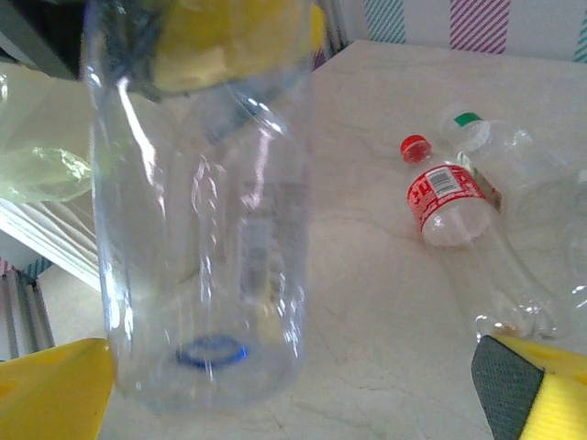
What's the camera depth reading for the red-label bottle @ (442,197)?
Estimated at 30.3 cm.
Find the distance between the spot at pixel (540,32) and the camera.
Somewhere near 47.4 cm.
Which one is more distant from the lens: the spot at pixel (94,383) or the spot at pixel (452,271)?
The spot at pixel (452,271) is more distant.
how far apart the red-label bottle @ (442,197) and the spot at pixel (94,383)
approx 28.6 cm
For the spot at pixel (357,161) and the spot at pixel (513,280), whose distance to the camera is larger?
The spot at pixel (357,161) is further away.
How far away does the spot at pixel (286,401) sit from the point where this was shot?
Approximately 29.4 cm.
